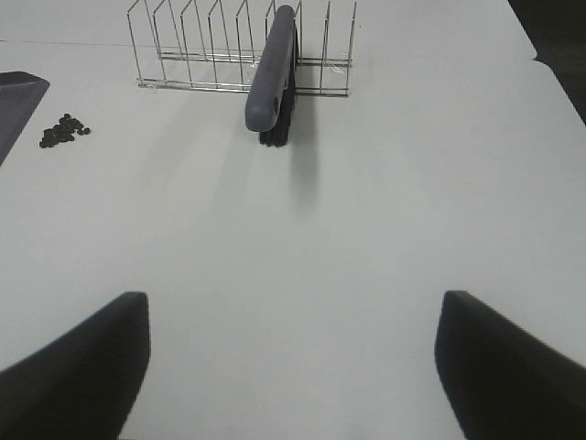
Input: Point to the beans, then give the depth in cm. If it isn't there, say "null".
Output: (64, 131), 58.4 cm
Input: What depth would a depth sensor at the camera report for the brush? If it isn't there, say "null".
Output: Its depth is about 44.8 cm.
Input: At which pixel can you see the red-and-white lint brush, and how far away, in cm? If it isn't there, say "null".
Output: null
